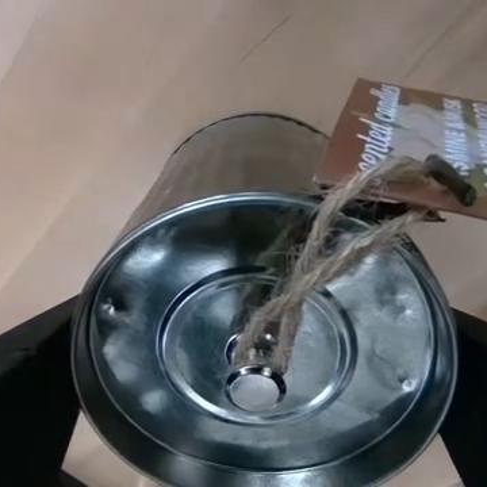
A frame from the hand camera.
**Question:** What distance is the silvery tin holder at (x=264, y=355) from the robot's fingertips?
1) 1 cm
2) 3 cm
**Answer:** 2) 3 cm

